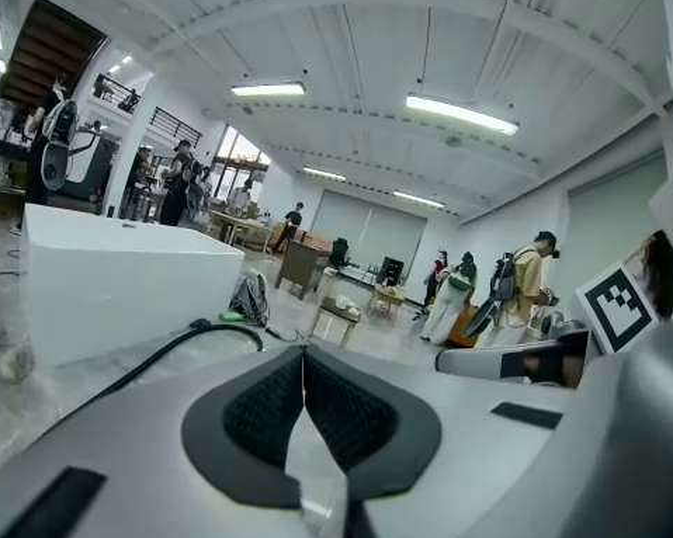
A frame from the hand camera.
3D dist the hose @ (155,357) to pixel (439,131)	3.88 m
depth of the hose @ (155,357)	0.86 m
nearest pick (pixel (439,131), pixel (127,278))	pixel (127,278)
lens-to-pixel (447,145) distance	2.31 m
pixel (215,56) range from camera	1.78 m
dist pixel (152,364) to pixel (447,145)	3.46 m
